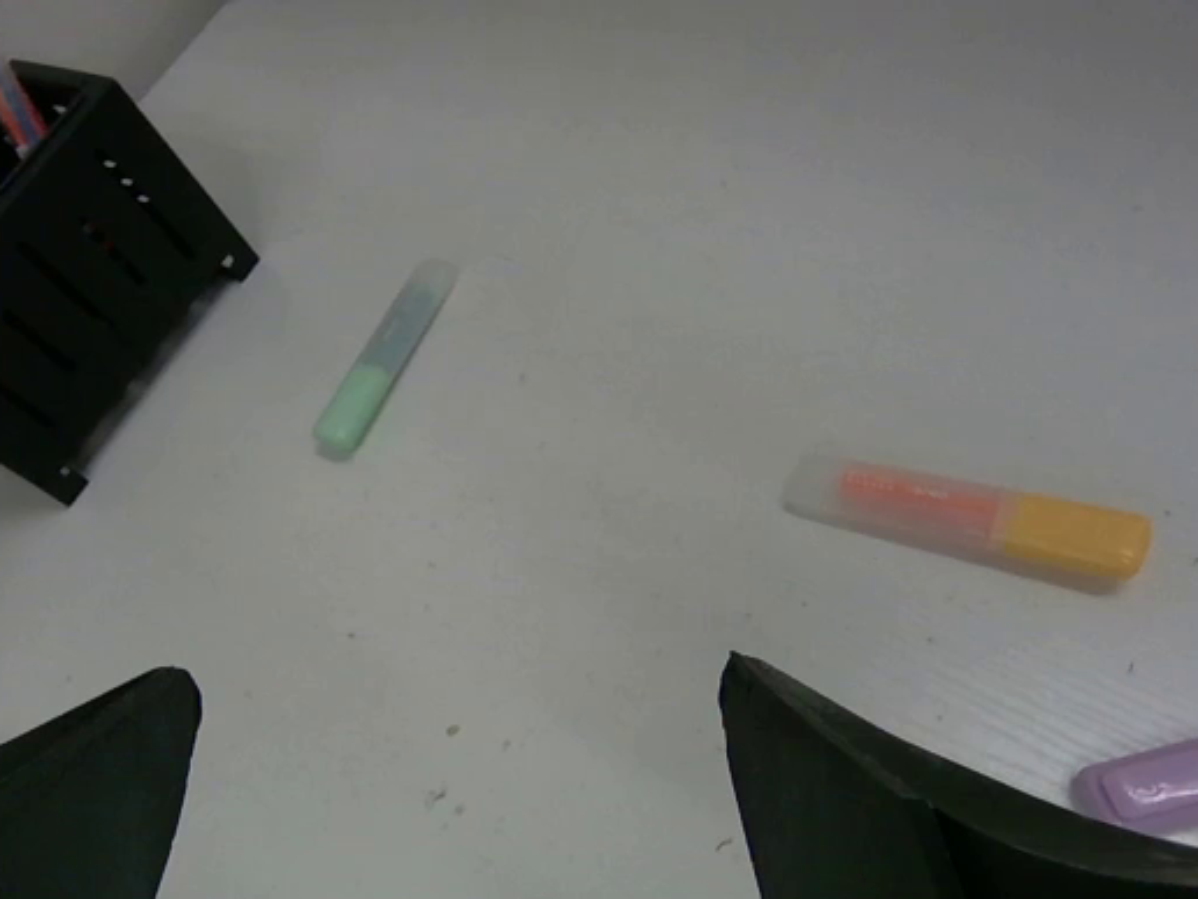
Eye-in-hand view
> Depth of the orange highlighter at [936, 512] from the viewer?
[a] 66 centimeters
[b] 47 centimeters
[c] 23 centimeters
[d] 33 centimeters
[d] 33 centimeters
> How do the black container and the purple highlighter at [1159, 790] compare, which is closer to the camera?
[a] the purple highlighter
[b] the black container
[a] the purple highlighter
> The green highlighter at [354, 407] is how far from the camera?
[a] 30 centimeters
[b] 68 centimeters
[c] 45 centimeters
[c] 45 centimeters
